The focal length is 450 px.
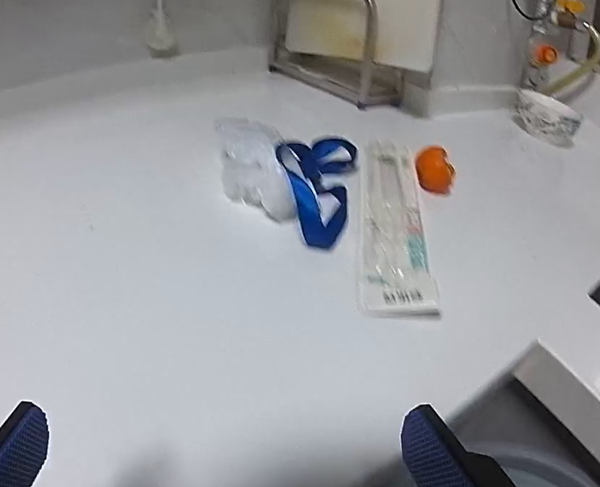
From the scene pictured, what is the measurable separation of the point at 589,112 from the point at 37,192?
855 millimetres

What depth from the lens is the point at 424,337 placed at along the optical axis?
251 mm

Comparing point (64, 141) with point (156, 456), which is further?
point (64, 141)

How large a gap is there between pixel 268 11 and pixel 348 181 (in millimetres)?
428

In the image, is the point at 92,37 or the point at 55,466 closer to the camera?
the point at 55,466

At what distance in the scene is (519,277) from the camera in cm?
31.3

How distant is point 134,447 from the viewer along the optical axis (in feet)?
0.555

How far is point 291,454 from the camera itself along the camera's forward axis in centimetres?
17.9

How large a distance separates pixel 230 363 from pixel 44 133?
0.396 m

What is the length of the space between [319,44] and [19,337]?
0.569 meters

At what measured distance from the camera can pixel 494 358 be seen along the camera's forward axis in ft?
0.795

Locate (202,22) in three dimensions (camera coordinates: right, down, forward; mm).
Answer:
(-136, -342, 606)

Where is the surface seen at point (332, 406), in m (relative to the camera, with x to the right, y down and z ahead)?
(0.017, 0.078, 0.204)

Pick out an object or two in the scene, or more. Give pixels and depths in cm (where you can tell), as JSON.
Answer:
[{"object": "long clear wrapper", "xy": [396, 233]}, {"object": "blue ribbon", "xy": [320, 189]}, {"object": "orange peel", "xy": [434, 169], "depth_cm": 38.7}, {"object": "white counter", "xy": [82, 290], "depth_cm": 24.4}]

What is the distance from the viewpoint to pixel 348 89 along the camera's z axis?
59.6 centimetres

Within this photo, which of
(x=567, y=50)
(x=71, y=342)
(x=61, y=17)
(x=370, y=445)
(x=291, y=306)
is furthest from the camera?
(x=567, y=50)

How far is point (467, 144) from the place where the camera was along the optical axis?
0.536m

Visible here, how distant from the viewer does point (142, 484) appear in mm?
155
